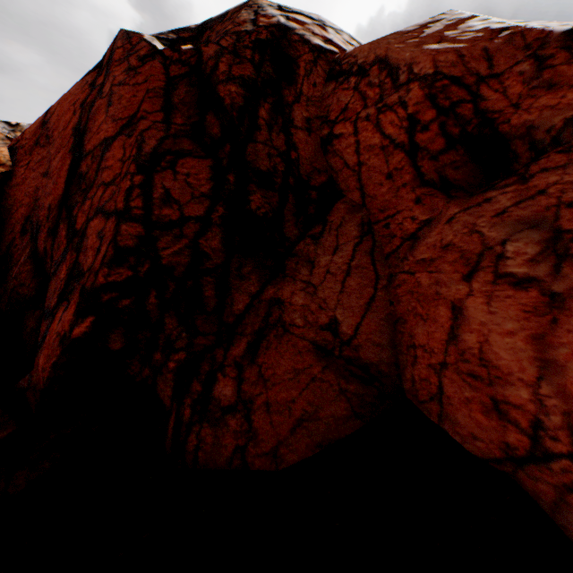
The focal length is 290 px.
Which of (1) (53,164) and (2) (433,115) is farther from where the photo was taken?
(1) (53,164)

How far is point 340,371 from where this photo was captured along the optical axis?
5230 mm

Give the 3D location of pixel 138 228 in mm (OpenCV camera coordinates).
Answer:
(-2879, -1122, 5566)

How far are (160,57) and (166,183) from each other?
4.24 metres

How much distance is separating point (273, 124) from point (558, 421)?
7741 millimetres

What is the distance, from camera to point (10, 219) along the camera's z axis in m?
9.12

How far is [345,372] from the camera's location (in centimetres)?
522

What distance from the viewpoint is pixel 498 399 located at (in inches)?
143

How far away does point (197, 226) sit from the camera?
19.6ft

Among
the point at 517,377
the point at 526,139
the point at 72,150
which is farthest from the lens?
the point at 72,150

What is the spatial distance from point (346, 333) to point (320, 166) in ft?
14.4

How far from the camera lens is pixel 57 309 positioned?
19.5 ft

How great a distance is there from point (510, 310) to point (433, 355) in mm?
1269

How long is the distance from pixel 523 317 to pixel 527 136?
3.40 meters

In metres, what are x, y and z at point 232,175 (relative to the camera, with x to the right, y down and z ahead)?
(-1.25, -2.54, 6.59)

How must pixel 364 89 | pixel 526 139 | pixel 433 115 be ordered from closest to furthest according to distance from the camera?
pixel 526 139 → pixel 433 115 → pixel 364 89

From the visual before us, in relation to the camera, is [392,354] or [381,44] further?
[381,44]

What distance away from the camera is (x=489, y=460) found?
3.56m

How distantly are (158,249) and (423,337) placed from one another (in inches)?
202

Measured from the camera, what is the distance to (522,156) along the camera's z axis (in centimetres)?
509

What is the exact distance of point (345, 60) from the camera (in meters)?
7.44

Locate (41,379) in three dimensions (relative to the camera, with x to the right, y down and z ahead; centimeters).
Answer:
(-474, 179, 555)

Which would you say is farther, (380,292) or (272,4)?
(272,4)
